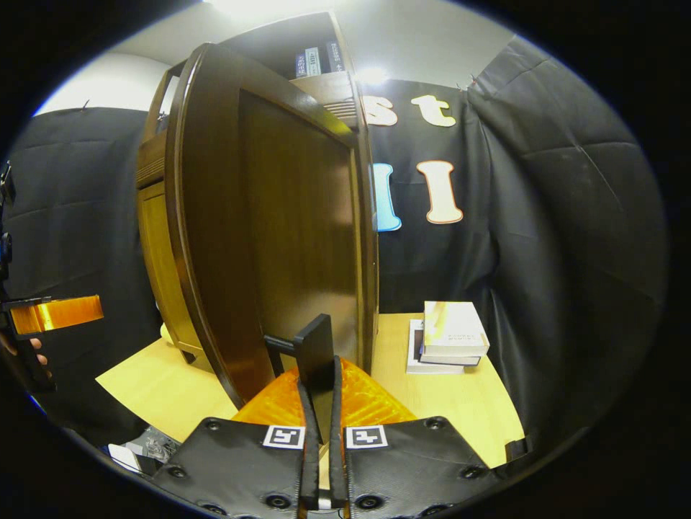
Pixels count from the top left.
Q1. What's the camera's distance to the spot at (440, 196), in cm? Digits only.
A1. 80.4

Q2. Determine the additional camera distance of the spot at (391, 121) over the spot at (173, 177). (in cm) Digits only.
A2. 75.3

Q3. Give me the range from the camera to the spot at (381, 327). (in cm) Digits only.
A3. 69.3

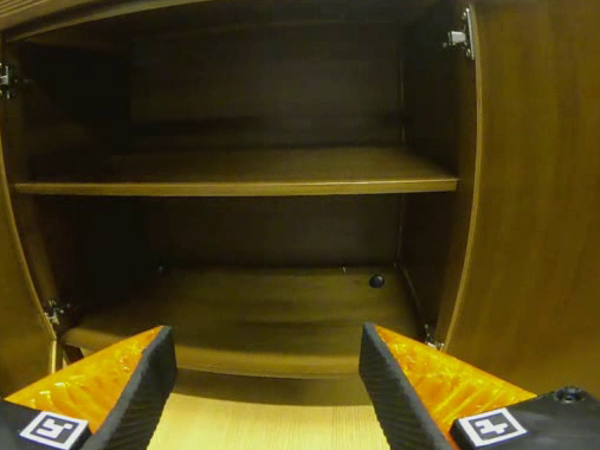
Q4. What's the camera's distance to the spot at (464, 274), in cm? Digits only.
A4. 36.5

Q5. Determine the additional camera distance of the spot at (372, 271) over the spot at (485, 229). (in cm) Digits only.
A5. 46.0

Q6. Give me the range from the camera to the spot at (282, 301). (in cm) Digits only.
A6. 68.2

